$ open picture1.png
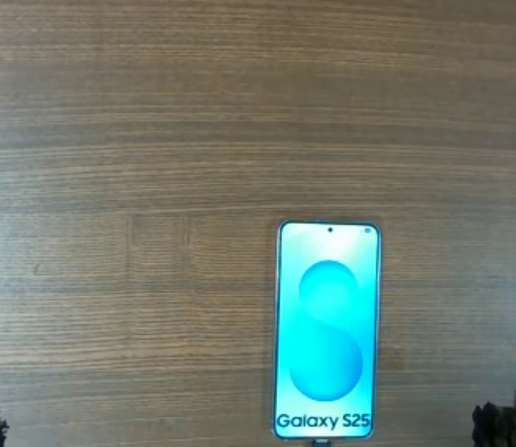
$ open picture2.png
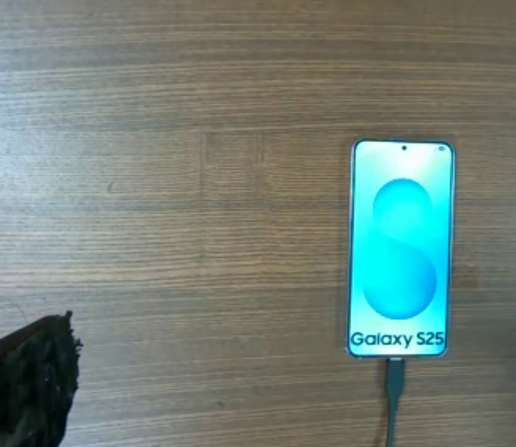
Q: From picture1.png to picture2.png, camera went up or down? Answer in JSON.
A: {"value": "down"}
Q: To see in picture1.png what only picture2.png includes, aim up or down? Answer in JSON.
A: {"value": "down"}
